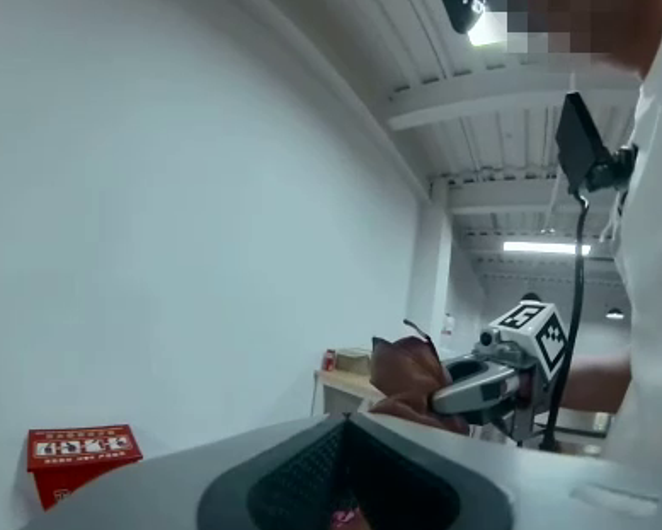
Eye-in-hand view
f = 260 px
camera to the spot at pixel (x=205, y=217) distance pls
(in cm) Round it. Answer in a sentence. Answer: The estimated depth of the spot at pixel (x=205, y=217) from the camera is 89 centimeters.
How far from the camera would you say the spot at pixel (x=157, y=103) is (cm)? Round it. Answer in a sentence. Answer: Along the camera's viewing axis, the spot at pixel (x=157, y=103) is 74 centimeters out.
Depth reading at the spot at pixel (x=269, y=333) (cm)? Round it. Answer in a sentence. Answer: From where the picture was taken, the spot at pixel (x=269, y=333) is about 107 centimeters away.
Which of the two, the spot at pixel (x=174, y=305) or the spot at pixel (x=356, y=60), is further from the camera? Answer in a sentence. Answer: Between the spot at pixel (x=174, y=305) and the spot at pixel (x=356, y=60), the object deeper in the scene is the spot at pixel (x=356, y=60).
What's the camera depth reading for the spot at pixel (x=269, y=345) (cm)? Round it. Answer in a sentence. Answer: The distance from the camera to the spot at pixel (x=269, y=345) is 106 centimeters.
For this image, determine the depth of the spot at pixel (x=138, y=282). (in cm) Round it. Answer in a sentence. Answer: From the look of it, the spot at pixel (x=138, y=282) is 71 centimeters from the camera.
